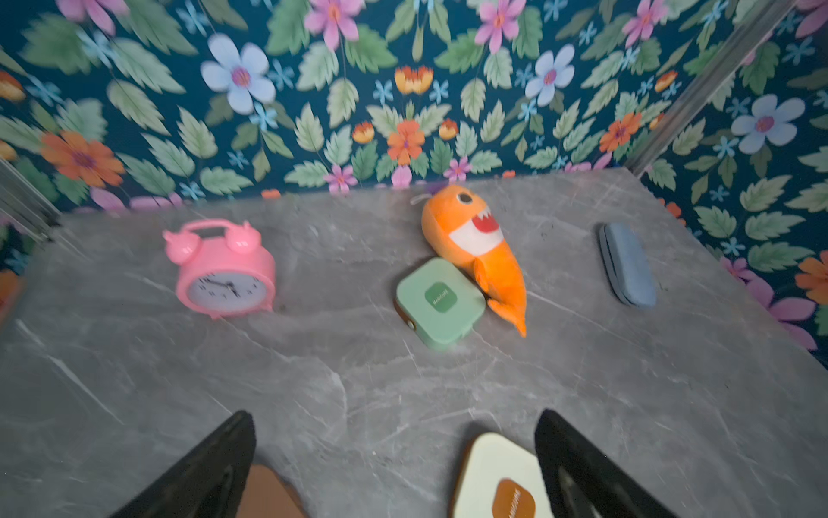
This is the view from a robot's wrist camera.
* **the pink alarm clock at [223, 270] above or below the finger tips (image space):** above
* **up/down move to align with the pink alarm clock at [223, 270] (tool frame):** 2.5 in down
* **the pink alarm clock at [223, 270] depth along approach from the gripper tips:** 8.5 in
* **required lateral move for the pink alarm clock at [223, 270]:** left
